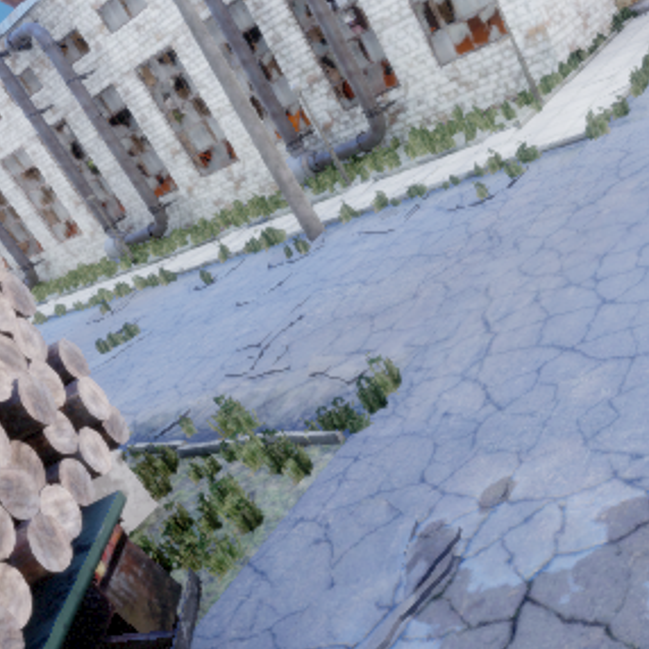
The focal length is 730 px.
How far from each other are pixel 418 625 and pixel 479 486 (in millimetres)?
1333

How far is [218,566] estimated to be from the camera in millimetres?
6901

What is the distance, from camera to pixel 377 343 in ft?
32.5

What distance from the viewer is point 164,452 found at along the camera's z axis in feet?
34.5

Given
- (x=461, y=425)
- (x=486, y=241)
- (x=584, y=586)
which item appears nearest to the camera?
(x=584, y=586)

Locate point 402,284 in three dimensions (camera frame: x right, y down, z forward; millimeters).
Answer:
(1321, -652, 11570)

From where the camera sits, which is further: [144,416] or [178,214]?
[178,214]

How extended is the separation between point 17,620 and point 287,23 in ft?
82.3

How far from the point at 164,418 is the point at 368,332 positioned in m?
3.60

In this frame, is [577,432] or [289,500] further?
[289,500]

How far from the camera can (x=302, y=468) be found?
7.67 metres

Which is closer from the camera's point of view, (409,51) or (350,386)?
(350,386)

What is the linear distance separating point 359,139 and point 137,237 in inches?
582

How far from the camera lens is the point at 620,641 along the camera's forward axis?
155 inches

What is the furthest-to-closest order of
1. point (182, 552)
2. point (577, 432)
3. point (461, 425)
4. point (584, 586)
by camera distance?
point (182, 552), point (461, 425), point (577, 432), point (584, 586)

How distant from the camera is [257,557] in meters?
6.88

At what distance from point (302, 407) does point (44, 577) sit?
5.44 m

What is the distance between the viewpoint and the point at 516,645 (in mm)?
4345

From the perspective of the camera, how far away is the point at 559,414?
20.2 ft

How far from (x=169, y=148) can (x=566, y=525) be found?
3082 cm

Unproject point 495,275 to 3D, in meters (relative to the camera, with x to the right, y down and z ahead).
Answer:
(2.41, -0.69, 9.78)

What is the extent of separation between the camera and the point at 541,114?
58.5 ft

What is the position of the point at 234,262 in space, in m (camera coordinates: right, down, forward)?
(-2.35, -1.80, 21.20)
